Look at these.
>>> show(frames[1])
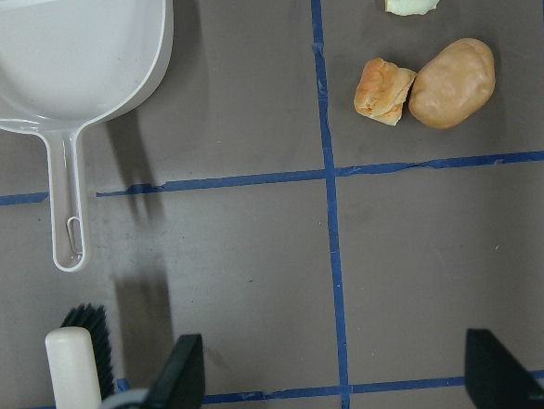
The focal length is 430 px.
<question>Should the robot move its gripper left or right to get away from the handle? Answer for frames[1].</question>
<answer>Right</answer>
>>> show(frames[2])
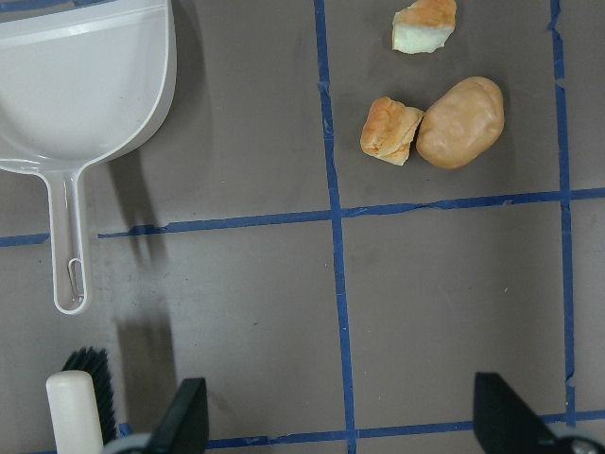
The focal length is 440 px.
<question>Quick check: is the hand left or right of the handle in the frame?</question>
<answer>Right</answer>
